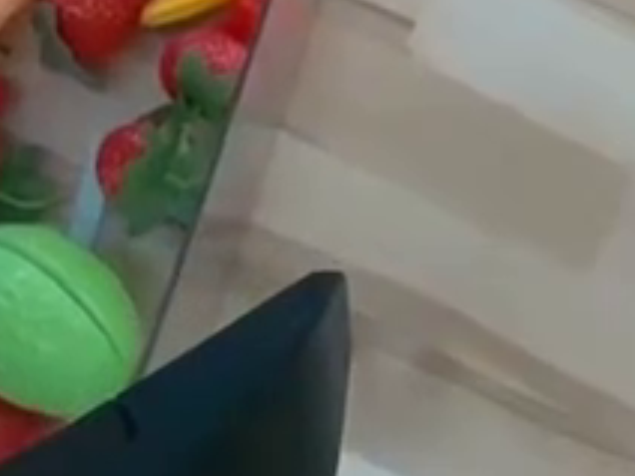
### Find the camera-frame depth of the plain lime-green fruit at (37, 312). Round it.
32 cm

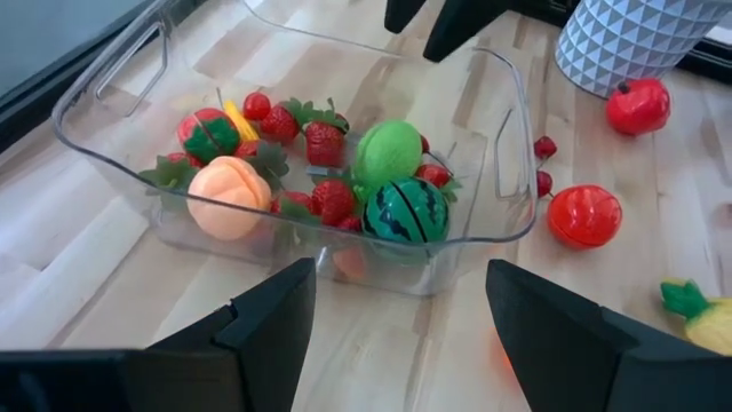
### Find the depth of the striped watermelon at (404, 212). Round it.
24 cm

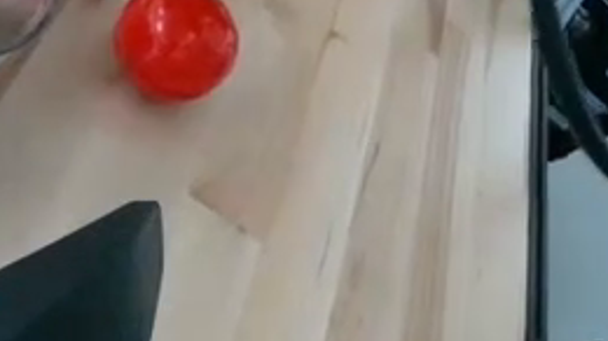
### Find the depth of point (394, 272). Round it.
40 cm

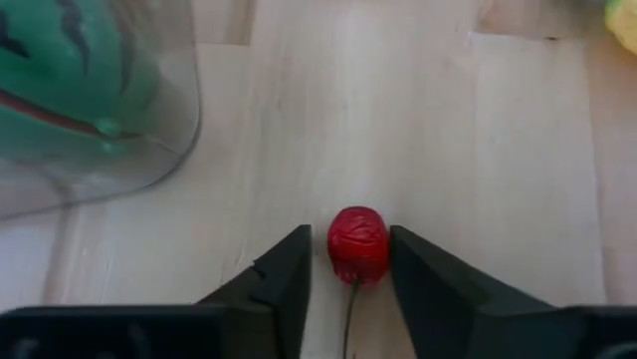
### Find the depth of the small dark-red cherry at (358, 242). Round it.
10 cm

